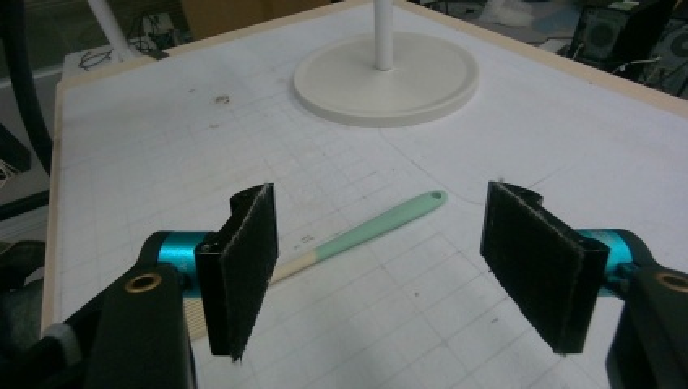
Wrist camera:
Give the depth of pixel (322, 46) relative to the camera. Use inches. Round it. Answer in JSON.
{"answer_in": 19}
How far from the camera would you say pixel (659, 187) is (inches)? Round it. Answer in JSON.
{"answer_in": 10}
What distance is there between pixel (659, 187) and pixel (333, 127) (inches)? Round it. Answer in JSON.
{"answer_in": 10}
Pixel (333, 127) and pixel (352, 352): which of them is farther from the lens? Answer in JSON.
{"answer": "pixel (333, 127)"}
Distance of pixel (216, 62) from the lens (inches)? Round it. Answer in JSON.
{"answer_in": 19}
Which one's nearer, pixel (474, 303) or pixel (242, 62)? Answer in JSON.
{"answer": "pixel (474, 303)"}
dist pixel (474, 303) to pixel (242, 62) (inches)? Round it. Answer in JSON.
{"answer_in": 17}
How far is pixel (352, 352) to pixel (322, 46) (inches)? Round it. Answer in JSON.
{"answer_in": 17}
